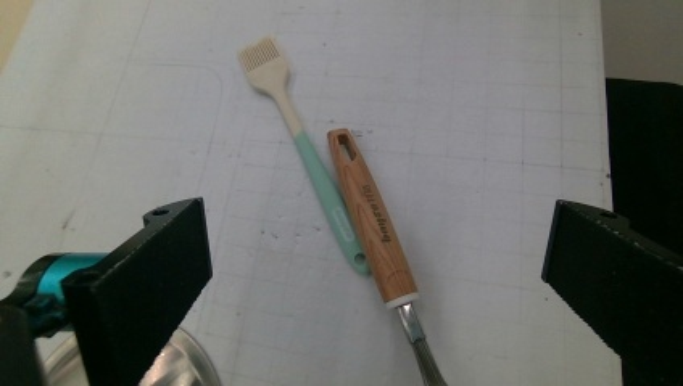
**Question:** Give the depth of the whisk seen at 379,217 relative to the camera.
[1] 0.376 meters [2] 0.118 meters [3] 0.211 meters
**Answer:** 3

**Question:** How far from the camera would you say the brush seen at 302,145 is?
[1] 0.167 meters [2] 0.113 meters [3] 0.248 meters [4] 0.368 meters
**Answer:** 3

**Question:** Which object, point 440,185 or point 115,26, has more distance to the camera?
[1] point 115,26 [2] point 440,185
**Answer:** 1

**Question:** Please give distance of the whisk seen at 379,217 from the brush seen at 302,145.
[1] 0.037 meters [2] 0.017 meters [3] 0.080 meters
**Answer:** 3

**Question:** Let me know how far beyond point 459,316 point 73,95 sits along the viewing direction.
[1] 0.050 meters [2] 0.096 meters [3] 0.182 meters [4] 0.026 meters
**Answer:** 2

